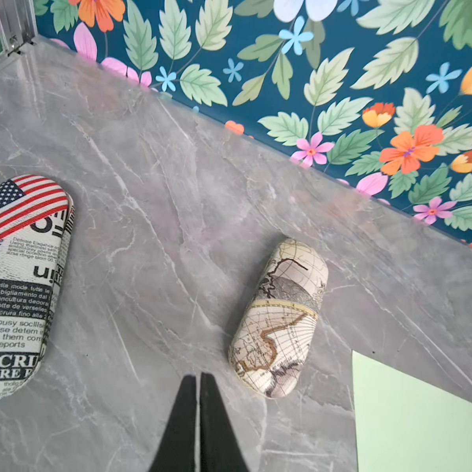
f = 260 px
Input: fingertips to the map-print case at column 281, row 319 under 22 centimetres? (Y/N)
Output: Y
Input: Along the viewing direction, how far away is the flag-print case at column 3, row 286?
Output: 18.4 centimetres
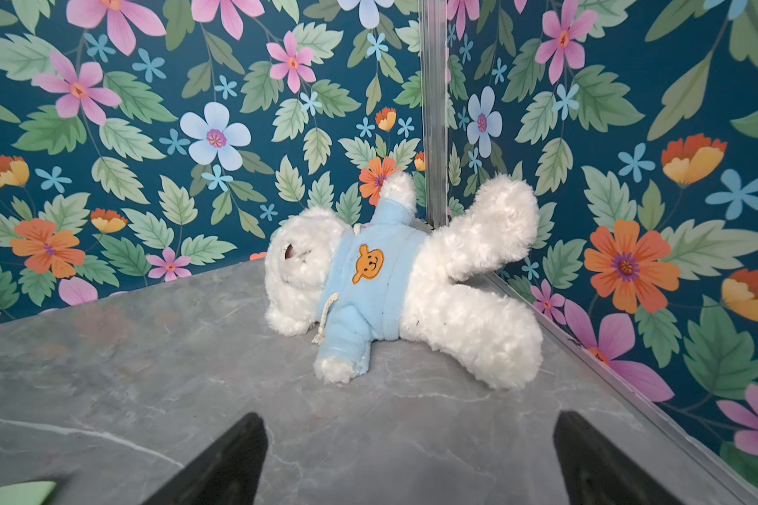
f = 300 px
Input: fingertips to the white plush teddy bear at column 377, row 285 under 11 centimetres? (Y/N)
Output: N
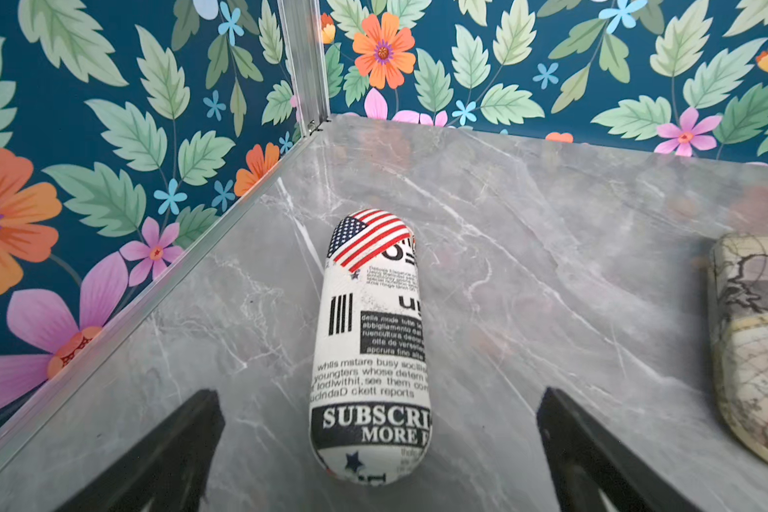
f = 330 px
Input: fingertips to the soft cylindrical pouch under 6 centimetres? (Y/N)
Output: N
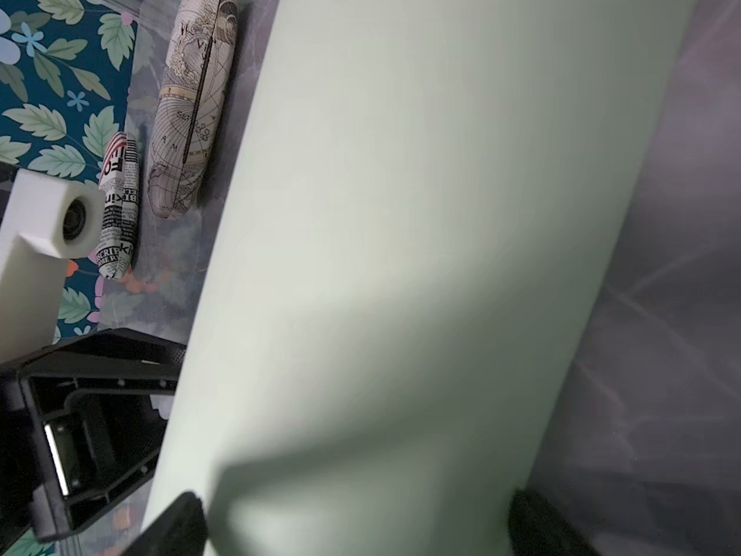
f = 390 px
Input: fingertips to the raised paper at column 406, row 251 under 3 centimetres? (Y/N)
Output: N
